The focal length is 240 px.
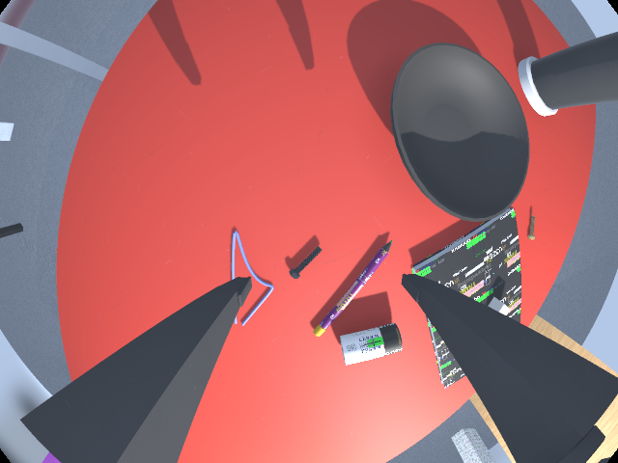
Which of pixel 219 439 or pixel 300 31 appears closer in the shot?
pixel 300 31

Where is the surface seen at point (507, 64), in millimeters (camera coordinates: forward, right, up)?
(175, 266, 224)

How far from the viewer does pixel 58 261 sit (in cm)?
21.2

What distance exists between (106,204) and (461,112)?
0.405m

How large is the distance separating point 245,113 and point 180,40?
0.131m

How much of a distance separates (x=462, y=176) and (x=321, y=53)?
185mm

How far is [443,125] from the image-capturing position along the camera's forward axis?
0.629ft

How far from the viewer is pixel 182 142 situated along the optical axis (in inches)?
7.58

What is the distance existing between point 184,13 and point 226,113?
157mm

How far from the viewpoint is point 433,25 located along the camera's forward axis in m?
0.169

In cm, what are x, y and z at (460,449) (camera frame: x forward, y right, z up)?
(123.7, 149.5, -216.3)

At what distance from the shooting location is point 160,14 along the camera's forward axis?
15.4cm

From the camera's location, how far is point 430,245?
0.220 metres

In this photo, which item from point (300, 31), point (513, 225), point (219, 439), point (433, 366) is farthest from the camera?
point (219, 439)

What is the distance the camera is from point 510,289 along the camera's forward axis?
0.224 meters

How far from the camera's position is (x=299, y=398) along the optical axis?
0.260 m

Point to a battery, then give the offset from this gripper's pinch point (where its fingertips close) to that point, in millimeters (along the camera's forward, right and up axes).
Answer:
(371, 343), offset (83, 51, -84)

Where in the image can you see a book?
(476, 276)

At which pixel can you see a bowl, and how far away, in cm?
(460, 131), 19.3 cm

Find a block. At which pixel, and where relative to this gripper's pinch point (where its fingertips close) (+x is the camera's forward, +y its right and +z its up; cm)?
[498, 306], offset (8.3, 21.9, -6.3)

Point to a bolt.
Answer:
(304, 263)

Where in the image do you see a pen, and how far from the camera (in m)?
[353, 289], 0.218 m

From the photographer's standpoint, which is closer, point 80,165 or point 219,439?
point 80,165
